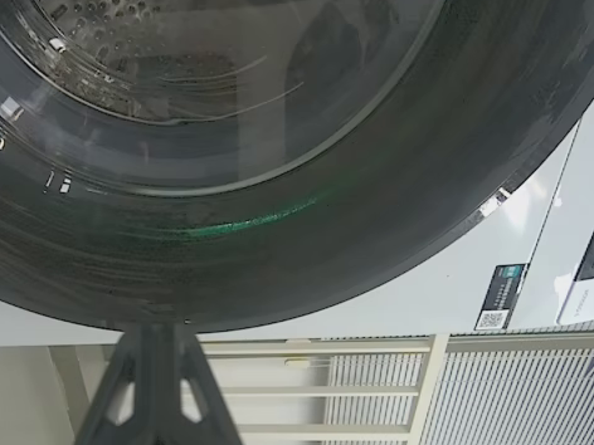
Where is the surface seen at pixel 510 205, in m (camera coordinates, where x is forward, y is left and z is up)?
(0.453, -0.140, 0.011)

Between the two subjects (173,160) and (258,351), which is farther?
(258,351)

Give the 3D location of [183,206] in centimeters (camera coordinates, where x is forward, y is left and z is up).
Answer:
(39.1, 7.2, 1.0)

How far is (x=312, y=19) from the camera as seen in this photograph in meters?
0.358

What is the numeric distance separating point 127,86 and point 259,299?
0.544 feet

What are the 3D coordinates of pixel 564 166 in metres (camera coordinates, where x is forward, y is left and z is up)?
(0.443, -0.169, 0.035)

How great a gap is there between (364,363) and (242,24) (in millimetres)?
1426

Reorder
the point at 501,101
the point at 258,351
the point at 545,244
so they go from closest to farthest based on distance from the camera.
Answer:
the point at 501,101 < the point at 545,244 < the point at 258,351

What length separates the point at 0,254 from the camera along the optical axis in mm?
367

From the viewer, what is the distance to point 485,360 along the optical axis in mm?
1819

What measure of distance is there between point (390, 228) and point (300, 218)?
0.055 m

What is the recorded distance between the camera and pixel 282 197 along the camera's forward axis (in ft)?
1.298

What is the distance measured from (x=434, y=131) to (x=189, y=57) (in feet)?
0.496

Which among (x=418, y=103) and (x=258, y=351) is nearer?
(x=418, y=103)

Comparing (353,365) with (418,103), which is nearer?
(418,103)

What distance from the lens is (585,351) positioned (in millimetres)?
1839

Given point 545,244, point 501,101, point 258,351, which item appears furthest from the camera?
point 258,351

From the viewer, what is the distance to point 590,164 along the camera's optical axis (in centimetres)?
44.6

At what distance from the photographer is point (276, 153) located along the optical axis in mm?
393

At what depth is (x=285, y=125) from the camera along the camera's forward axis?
1.278ft

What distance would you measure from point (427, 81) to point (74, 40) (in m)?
0.209

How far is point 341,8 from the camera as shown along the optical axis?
0.349 metres

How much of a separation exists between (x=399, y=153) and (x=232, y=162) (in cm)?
10.1
